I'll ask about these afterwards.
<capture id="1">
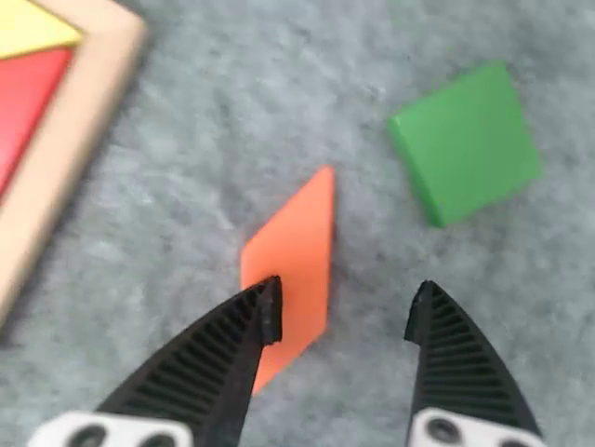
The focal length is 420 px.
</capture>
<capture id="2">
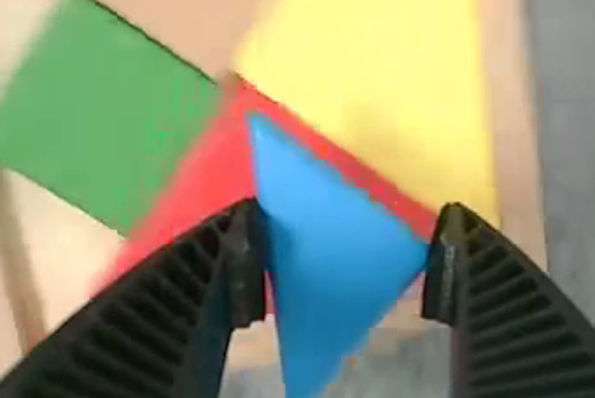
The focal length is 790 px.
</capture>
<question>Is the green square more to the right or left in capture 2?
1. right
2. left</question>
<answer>2</answer>
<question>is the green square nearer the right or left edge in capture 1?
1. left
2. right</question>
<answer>2</answer>
